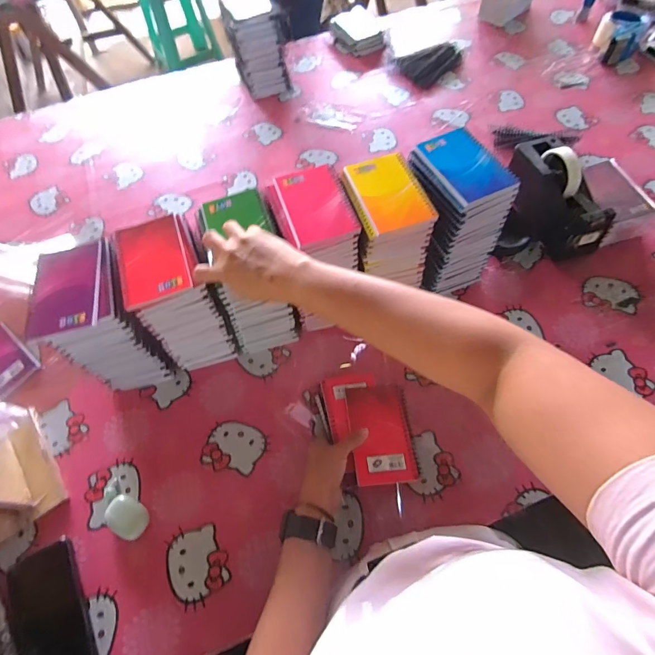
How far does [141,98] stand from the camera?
3.311 feet

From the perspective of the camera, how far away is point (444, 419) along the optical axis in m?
0.548

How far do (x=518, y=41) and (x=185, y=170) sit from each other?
904 millimetres

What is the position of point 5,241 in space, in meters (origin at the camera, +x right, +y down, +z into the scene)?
(-0.622, -0.165, 0.748)

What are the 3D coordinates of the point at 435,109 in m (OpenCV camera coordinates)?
(0.245, -0.493, 0.878)

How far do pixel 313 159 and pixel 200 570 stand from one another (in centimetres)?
75.8

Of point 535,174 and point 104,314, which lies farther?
point 535,174

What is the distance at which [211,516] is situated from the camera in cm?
51.5

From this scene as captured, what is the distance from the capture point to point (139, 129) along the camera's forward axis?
936 millimetres

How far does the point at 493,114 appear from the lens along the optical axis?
852 millimetres

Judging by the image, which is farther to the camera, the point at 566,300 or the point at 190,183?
the point at 190,183

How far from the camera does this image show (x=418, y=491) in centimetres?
51.2

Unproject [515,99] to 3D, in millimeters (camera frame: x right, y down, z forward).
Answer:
(429, -520, 883)

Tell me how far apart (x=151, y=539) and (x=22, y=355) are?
0.380m

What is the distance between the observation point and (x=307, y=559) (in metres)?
0.401

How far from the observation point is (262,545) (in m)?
0.497

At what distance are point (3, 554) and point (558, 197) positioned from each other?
0.964 meters

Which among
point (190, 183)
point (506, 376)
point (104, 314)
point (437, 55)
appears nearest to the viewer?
point (506, 376)

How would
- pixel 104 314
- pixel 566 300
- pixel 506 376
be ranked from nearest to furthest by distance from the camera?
1. pixel 506 376
2. pixel 104 314
3. pixel 566 300

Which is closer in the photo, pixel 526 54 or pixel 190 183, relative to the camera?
pixel 190 183

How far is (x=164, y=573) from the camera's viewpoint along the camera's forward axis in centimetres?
48.5

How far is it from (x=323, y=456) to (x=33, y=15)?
2.306m

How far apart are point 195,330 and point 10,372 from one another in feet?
1.103
